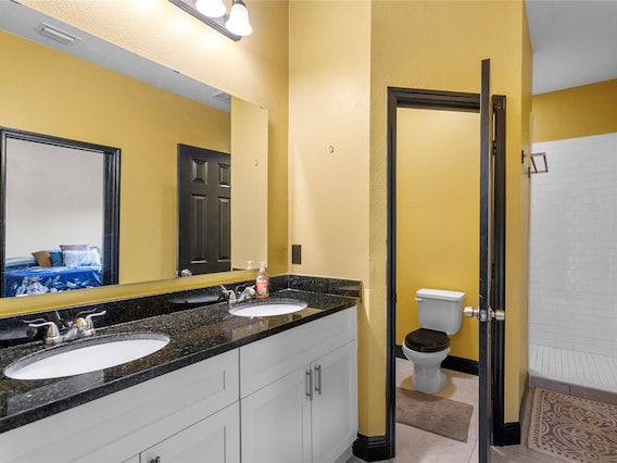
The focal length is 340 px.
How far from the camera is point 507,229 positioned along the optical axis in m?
2.01

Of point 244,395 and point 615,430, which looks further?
point 615,430

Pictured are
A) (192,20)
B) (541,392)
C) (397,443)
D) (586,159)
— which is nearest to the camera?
(192,20)

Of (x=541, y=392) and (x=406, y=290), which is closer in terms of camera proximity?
(x=541, y=392)

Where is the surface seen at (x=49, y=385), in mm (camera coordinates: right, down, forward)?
(-619, 368, 847)

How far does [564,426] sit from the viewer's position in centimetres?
212

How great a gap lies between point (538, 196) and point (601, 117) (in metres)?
0.85

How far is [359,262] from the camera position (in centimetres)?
190

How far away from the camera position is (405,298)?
3.21 m

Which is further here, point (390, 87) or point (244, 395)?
point (390, 87)

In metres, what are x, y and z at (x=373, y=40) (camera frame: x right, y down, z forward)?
(0.35, -1.03, 1.85)

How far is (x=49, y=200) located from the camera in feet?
4.05

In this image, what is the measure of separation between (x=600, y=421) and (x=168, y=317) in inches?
108

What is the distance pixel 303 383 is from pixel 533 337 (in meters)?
2.91

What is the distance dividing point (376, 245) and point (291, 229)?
582 millimetres

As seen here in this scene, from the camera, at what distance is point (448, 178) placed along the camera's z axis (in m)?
3.03

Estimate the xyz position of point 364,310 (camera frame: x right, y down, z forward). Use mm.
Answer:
(312, 437, 1891)

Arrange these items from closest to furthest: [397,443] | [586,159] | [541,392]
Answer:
[397,443] → [541,392] → [586,159]

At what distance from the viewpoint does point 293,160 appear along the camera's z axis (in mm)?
2183

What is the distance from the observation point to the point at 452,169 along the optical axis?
9.88ft

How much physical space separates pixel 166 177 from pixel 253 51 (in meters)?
0.93

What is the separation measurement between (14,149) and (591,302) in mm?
4137

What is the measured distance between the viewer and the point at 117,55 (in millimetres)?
1404
